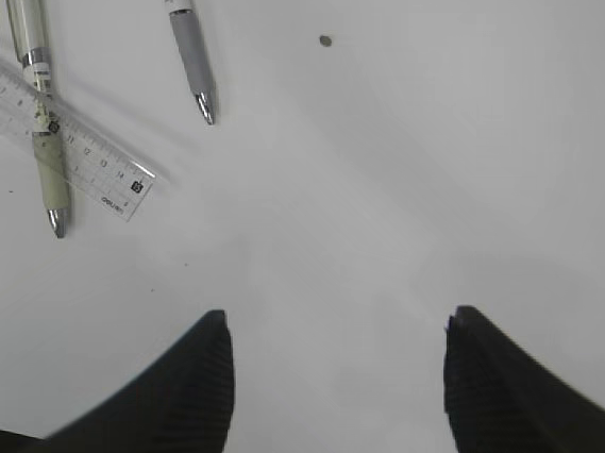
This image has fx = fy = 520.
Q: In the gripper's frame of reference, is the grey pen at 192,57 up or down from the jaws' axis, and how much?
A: Up 1.4 in
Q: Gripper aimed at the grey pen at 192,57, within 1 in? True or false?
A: False
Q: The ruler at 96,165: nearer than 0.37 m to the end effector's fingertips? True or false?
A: True
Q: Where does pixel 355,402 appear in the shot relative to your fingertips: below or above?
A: Below
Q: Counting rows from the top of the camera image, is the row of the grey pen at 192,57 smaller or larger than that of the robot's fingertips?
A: Smaller
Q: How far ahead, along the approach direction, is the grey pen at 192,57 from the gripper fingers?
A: Approx. 6.7 in
